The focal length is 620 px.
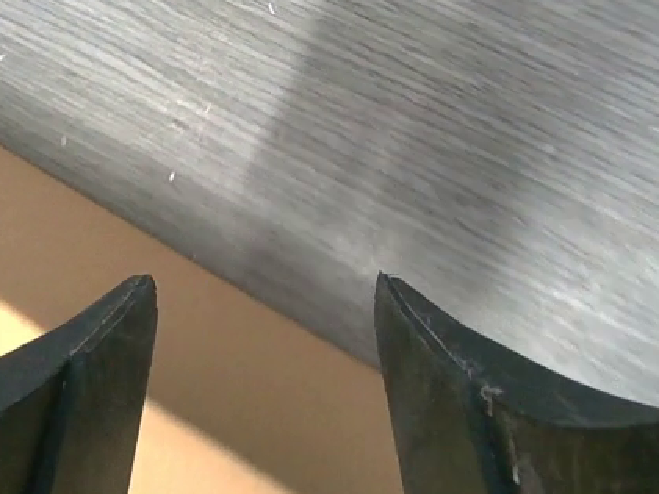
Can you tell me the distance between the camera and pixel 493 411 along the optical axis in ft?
0.241

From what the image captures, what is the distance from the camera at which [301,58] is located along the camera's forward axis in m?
0.174

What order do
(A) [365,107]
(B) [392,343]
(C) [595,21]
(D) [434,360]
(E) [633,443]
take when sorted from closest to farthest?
(E) [633,443] → (D) [434,360] → (B) [392,343] → (C) [595,21] → (A) [365,107]

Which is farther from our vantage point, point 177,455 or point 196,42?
point 196,42

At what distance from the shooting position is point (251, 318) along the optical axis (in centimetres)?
19.6

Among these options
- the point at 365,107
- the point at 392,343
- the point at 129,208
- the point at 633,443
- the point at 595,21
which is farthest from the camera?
the point at 129,208

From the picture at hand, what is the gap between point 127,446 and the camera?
12.1 cm

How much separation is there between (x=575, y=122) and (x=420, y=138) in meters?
0.039

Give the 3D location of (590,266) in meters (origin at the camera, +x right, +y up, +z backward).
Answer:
(0.071, -0.005, -0.175)

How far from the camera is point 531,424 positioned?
0.208 feet

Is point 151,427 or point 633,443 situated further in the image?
point 151,427

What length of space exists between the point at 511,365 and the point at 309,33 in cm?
11.4

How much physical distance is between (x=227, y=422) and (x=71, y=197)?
0.334ft

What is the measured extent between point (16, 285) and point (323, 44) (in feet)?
0.349

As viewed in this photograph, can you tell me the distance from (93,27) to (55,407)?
0.145 m

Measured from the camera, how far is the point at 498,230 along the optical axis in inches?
6.99

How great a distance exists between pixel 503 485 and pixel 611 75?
0.120 m

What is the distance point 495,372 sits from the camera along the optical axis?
8.9cm

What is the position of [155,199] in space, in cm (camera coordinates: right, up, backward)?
(-5.9, 1.6, -20.3)

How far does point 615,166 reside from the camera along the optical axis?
0.164 m

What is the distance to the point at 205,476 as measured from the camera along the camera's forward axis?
5.76 inches

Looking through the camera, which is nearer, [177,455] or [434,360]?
[434,360]

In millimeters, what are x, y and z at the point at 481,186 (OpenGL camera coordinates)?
(42, 17, -174)
